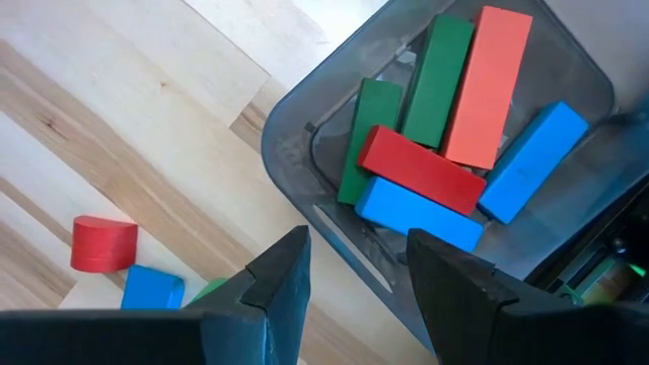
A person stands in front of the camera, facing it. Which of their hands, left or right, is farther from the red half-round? Left
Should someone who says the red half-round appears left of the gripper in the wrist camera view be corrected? No
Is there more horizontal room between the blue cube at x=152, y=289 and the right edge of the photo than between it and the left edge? Yes
